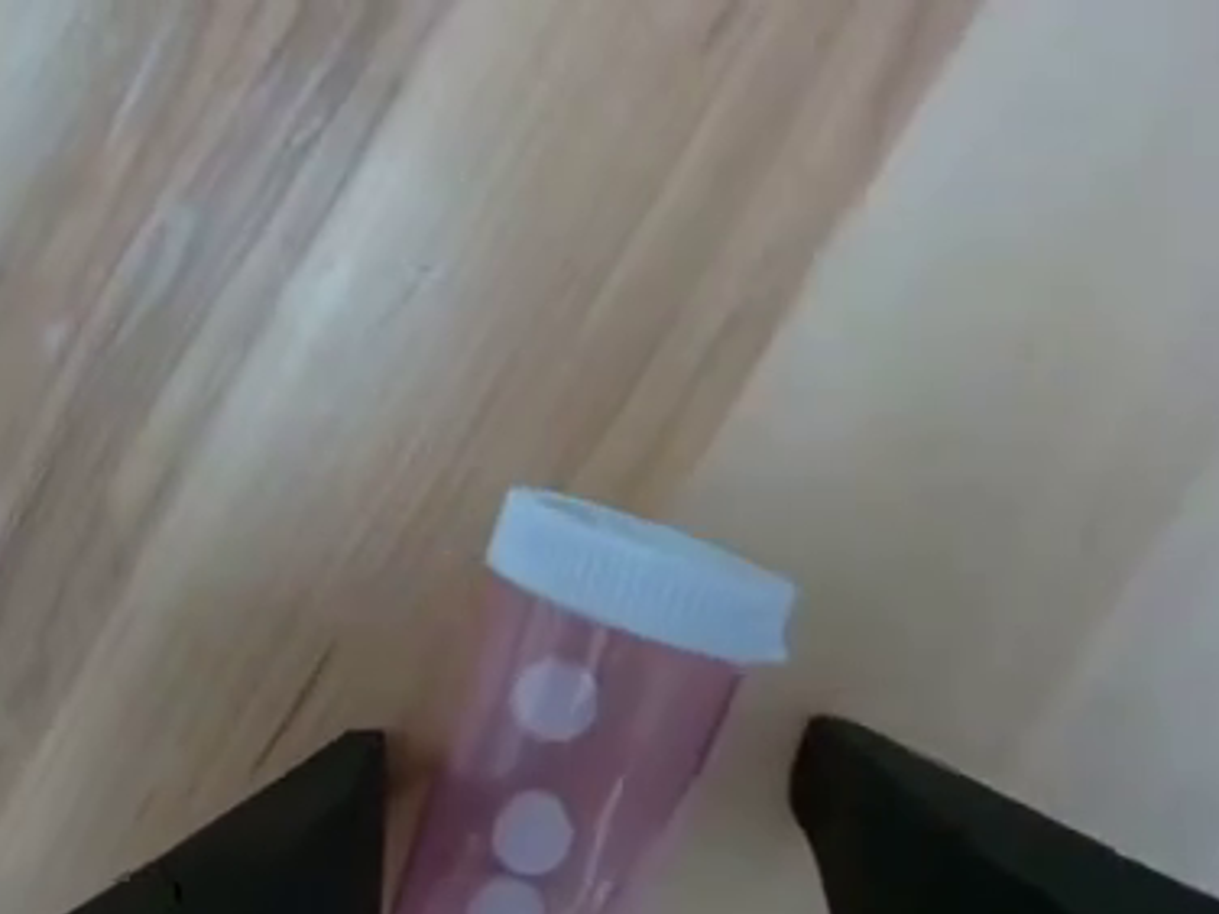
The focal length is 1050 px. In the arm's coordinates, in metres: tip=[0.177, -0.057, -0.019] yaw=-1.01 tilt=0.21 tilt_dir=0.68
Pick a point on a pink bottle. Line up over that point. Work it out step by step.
Pink bottle: at (633, 617)
Spot straight below the gripper: (600, 776)
Error right in the picture: about 0.001 m
Error up in the picture: about 0.021 m
Picture right, in the arm's axes = (cos(yaw), sin(yaw)) = (cos(-1.01), sin(-1.01)) = (0.532, -0.847)
Picture up, in the arm's axes = (-sin(yaw), cos(yaw)) = (0.847, 0.532)
Move = error right * picture right + error up * picture up = 0.001 * (0.532, -0.847) + 0.021 * (0.847, 0.532) = (0.018, 0.010) m
Goal = tip + move = (0.177, -0.057) + (0.018, 0.010) = (0.195, -0.047) m
Distance to move = sqrt(0.018^2 + 0.010^2) = 0.021 m
Lined up to begin with (within 0.02 m)? 0.021 >= 0.02, so no
